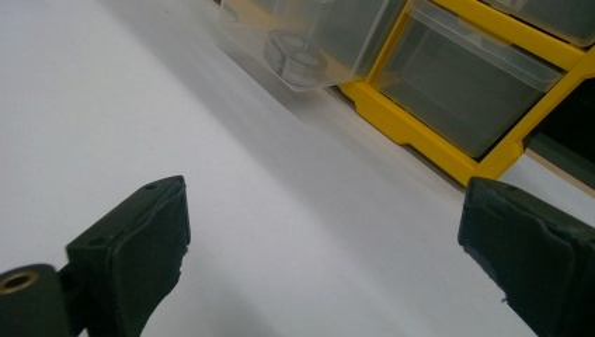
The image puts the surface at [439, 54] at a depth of 9 in.
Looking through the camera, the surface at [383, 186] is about 9 in away.
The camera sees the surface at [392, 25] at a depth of 10 in.
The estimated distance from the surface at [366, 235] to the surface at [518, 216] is 5 in.
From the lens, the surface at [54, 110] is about 7 in away.
